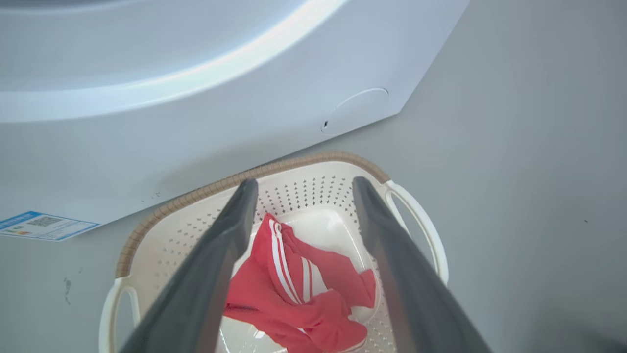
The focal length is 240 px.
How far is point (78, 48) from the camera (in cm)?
16.7
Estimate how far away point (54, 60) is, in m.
0.166
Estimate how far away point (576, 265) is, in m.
0.383
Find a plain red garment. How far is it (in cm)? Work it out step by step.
Pixel: (297, 288)
Edge pixels: (243, 263), (367, 331)
Size in the image = √((367 − 243)² + (331 − 263)²) = 141 px
Real size ≈ 16.1 cm
Distance = focal length × real size / size in the image = 240 × 16.1 / 141 = 27.4 cm
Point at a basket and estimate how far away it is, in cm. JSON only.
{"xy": [305, 190], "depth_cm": 33.6}
